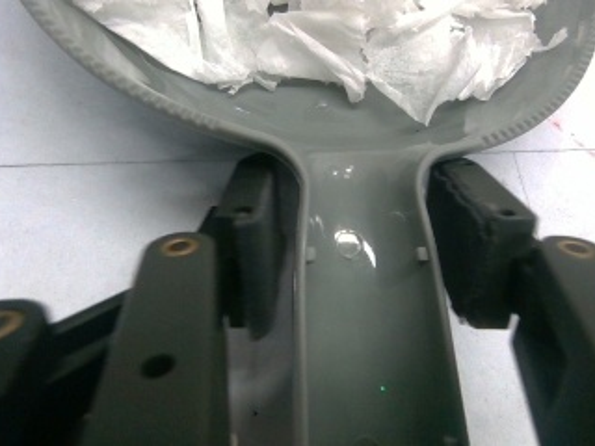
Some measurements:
### Given the spot at pixel (x=357, y=277) and the spot at pixel (x=287, y=112), return the one farther from the camera. Return JSON.
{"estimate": "spot at pixel (x=287, y=112)"}

### Given the spot at pixel (x=551, y=411) and the spot at pixel (x=504, y=368), return the one farther from the camera. Return JSON.
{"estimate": "spot at pixel (x=504, y=368)"}

### Given the spot at pixel (x=157, y=305) and the spot at pixel (x=313, y=90), return the one farther from the camera. Return JSON.
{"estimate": "spot at pixel (x=313, y=90)"}

### Camera distance of the spot at pixel (x=374, y=58) in centimeters? Return JSON.
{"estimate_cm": 11.5}

### What's the straight distance from the spot at pixel (x=313, y=90) over to the spot at pixel (x=157, y=305) in centimeters? Return JSON.
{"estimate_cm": 8.1}

### How distant is the spot at pixel (x=504, y=368) from the spot at pixel (x=374, y=58) in centimeters? Return JSON.
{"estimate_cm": 9.4}

### Please determine how far apart the spot at pixel (x=357, y=277) and the spot at pixel (x=287, y=112) are. Report lengths in centimeters. Return JSON.
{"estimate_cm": 5.4}

